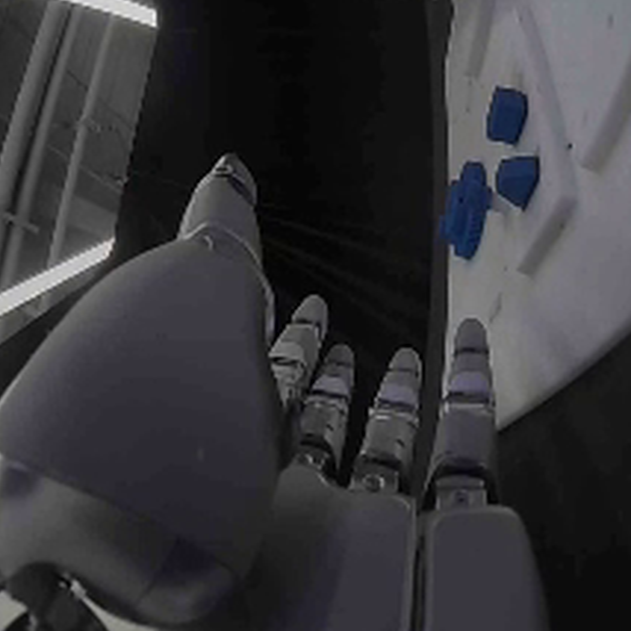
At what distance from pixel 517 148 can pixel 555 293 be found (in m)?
0.07

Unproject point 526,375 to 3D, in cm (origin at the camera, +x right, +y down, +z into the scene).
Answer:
(9.2, 2.3, 16.8)

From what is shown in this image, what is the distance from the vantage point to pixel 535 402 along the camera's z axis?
15.9cm

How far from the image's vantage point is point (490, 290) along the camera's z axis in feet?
0.75

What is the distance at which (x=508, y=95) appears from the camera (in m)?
0.17

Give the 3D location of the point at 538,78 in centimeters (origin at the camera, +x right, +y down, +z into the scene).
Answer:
(10.3, -7.6, 15.5)

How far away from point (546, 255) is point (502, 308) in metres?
0.05

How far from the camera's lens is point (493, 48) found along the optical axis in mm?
242

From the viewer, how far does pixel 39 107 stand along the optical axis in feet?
6.17

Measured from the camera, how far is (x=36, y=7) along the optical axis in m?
1.91

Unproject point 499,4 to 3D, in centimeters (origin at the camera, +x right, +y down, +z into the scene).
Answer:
(13.1, -15.1, 22.1)

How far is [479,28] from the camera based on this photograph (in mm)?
250

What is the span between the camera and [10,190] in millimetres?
1833

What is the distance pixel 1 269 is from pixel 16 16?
1407 mm

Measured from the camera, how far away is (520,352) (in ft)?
0.58
